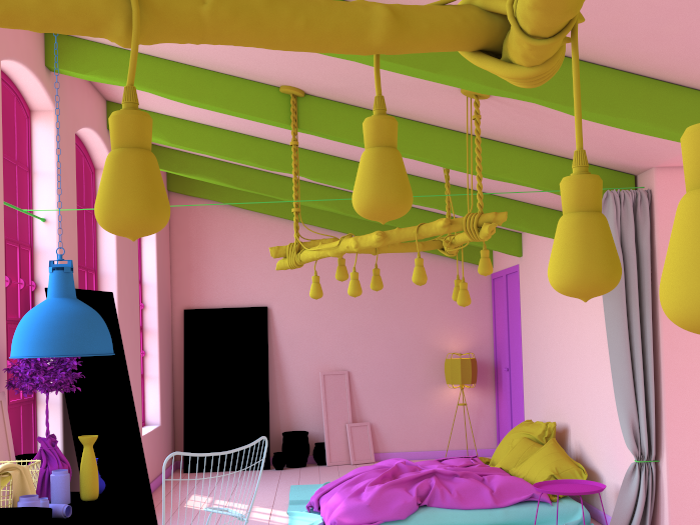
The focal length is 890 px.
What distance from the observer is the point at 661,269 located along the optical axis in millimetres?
6500

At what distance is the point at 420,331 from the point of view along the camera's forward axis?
40.8 ft

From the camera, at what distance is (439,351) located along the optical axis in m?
12.4

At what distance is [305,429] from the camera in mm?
12243

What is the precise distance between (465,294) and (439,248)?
900 millimetres

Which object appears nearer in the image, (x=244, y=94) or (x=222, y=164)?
(x=244, y=94)

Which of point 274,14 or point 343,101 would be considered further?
point 343,101

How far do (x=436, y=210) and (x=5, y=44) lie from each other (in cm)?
572

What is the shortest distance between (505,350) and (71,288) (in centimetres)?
802

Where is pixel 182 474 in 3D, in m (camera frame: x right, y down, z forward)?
(-2.20, 2.79, 11.58)

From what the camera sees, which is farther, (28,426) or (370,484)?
(370,484)

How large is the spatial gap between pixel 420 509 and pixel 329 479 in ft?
10.5

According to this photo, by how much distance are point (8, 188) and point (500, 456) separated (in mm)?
5488

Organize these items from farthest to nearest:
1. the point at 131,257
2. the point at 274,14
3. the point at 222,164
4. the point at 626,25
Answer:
the point at 222,164, the point at 131,257, the point at 626,25, the point at 274,14

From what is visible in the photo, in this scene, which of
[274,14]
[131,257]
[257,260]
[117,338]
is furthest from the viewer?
[257,260]

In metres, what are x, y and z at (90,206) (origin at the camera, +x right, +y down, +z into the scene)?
(-2.57, -0.55, 8.89)

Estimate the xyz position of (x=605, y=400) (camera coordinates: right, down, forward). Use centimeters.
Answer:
(224, 121, 771)

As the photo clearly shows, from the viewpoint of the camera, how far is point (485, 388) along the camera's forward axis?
488 inches

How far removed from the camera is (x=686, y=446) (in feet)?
21.0

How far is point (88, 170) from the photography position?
887 centimetres

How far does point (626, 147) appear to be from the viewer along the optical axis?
246 inches

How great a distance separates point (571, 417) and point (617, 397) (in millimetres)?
2251

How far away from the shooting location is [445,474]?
26.5 ft
